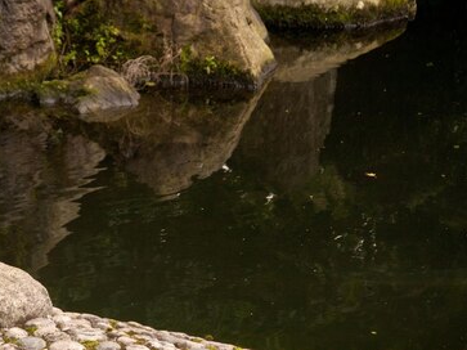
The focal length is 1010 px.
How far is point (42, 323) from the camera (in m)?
5.285
